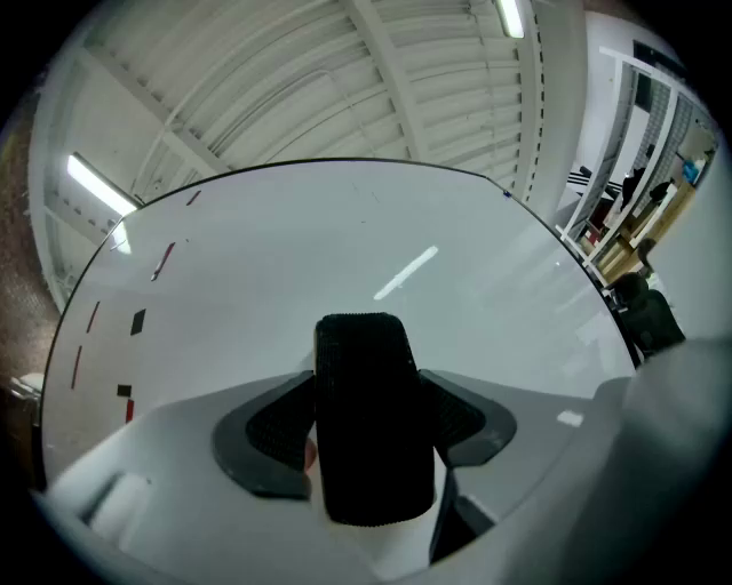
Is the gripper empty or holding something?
Holding something

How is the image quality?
It is a wide fisheye view with dark corners, slight softness and glare from the lights.

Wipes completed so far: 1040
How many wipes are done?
1040 wipes

is the black eraser located at (373, 417) more distant from the lens than point (421, 152)
Write 1 for yes and 0 for no.
0

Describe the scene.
A gripper holds a dark, rounded block in front of a large glossy white board with a few red and black marks or pieces on its left side. Above is a white beamed ceiling with bright strip lights. Shelving and a dark chair are visible off to the right.

